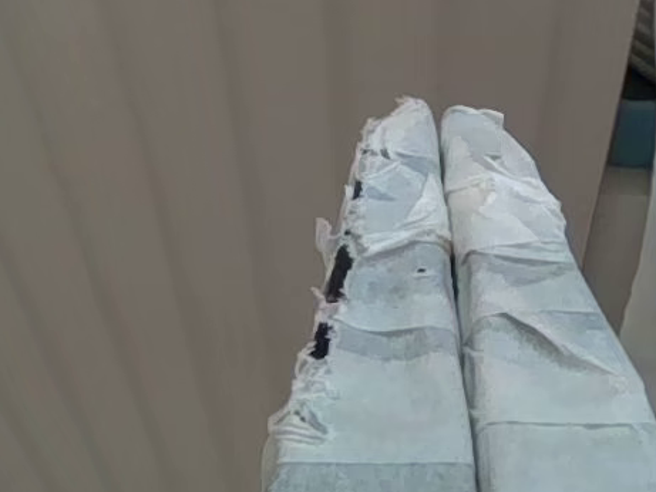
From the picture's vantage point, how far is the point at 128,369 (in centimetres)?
55.3

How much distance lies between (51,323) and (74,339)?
0.017m

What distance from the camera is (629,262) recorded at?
0.478 meters

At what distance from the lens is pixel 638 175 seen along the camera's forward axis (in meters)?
0.442

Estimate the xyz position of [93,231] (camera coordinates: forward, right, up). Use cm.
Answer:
(46.4, -11.6, 0.8)

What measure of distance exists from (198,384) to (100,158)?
0.601ft

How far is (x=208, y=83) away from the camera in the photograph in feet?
1.273

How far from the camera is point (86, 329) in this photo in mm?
526

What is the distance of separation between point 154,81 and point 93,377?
23.6 cm

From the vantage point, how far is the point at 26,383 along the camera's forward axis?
57.4 centimetres

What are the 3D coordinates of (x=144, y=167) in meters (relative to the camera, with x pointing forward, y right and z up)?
(0.429, -0.084, 0.037)

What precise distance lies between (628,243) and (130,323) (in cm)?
27.0

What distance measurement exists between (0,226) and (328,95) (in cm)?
18.9

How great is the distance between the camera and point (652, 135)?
431 millimetres

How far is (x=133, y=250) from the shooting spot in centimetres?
47.3

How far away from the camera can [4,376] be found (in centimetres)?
56.8

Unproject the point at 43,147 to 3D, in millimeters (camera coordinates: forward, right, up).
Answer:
(424, -129, 46)
